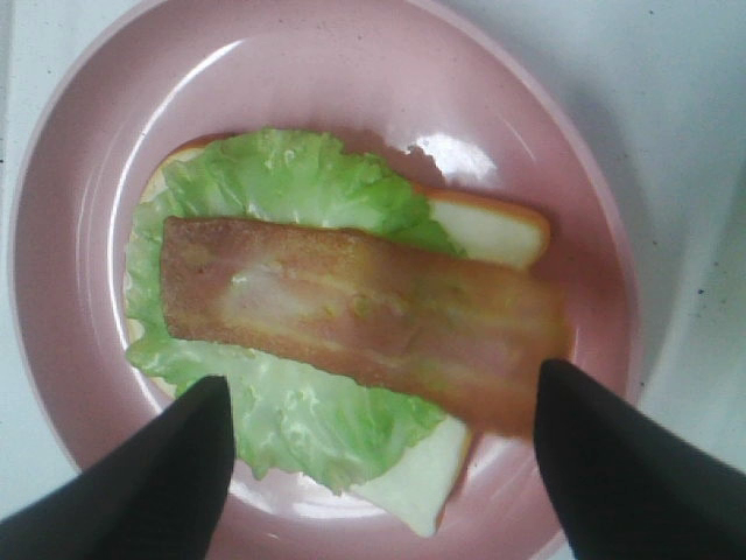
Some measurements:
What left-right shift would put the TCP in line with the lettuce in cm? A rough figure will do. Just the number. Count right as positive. -2
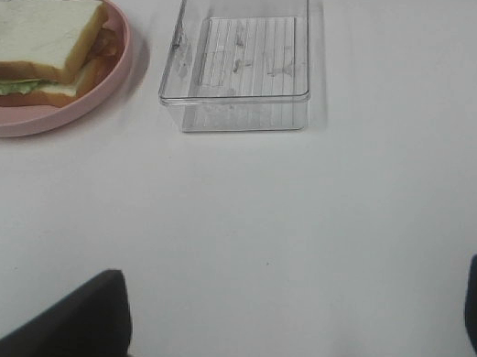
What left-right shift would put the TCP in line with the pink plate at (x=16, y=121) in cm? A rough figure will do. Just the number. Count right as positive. -26
